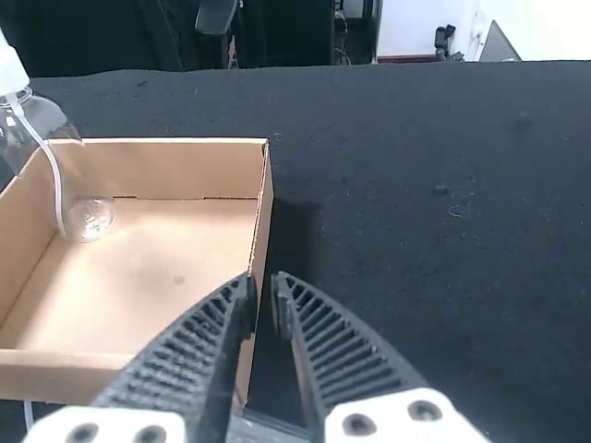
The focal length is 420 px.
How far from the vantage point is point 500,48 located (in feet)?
3.431

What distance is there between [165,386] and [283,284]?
0.049 metres

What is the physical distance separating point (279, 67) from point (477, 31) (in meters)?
1.046

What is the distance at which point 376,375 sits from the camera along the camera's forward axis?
89 mm

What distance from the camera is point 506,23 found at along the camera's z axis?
3.311 feet

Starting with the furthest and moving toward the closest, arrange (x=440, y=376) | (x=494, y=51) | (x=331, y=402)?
(x=494, y=51), (x=440, y=376), (x=331, y=402)

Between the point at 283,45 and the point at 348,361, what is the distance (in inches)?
55.53

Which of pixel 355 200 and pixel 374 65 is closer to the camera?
pixel 355 200

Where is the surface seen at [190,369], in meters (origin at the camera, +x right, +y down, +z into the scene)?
(-0.022, 0.034, 0.092)

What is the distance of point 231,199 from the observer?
28.8 centimetres

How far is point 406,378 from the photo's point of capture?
8.7 centimetres

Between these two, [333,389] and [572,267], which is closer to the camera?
[333,389]

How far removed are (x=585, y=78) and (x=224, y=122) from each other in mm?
305

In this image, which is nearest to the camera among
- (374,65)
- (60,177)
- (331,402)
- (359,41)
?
(331,402)

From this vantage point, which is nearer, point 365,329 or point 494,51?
point 365,329

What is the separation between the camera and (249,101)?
36.3 cm

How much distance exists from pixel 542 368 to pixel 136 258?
0.231 m

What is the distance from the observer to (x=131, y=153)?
26.4 centimetres

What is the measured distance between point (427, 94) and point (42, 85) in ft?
1.170

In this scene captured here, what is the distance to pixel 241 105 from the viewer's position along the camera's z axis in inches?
14.14

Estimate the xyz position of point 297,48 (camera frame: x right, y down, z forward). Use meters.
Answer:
(0.028, -0.558, 1.401)

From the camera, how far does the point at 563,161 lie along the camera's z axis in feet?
0.956

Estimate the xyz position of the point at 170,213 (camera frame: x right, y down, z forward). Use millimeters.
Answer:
(-81, -1, 285)
